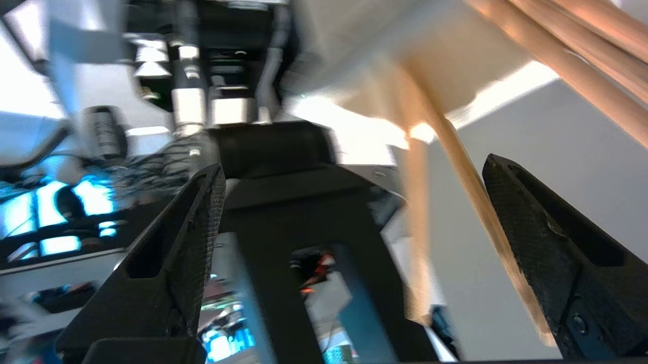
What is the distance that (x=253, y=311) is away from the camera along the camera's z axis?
0.285m

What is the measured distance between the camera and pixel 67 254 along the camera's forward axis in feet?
0.891

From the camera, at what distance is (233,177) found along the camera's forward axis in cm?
37.1

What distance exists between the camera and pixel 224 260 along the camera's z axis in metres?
0.356
